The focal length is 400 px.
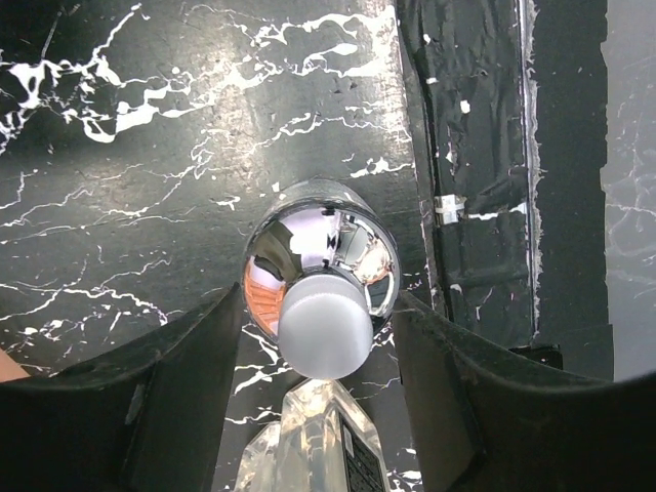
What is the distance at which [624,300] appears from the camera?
305 millimetres

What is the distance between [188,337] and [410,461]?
0.30 metres

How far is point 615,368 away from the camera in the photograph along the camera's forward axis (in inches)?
12.57

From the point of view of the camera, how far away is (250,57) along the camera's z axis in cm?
25.8

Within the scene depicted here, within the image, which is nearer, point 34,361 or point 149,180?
point 149,180

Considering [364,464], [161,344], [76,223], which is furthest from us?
[76,223]

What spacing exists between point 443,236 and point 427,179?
0.141ft

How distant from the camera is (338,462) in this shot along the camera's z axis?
0.23 metres

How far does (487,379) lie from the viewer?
0.07m

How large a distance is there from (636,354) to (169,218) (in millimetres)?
375

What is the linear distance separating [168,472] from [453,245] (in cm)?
25.0

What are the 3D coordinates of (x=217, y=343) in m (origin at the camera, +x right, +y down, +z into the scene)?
(-0.032, 0.029, 0.124)

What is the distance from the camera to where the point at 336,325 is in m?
0.12

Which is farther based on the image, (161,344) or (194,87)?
(194,87)

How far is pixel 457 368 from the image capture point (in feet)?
0.27

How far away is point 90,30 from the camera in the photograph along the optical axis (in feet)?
0.83

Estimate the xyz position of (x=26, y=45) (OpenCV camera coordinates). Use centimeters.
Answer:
(-18.8, -13.0, 25.4)
